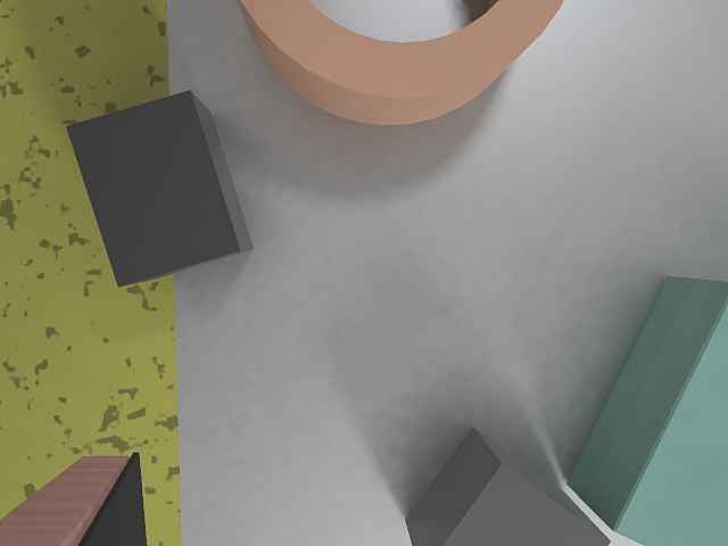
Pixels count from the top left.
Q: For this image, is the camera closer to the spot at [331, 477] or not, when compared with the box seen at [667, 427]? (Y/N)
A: N
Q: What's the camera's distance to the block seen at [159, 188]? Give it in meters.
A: Close to 0.206 meters.
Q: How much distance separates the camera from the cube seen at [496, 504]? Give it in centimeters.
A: Somewhere near 21.1 centimeters.
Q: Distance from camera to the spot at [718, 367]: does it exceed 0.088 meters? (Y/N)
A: Y
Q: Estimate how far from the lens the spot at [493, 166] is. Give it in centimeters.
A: Roughly 24.9 centimeters from the viewpoint.
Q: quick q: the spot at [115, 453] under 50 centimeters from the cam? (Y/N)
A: Y
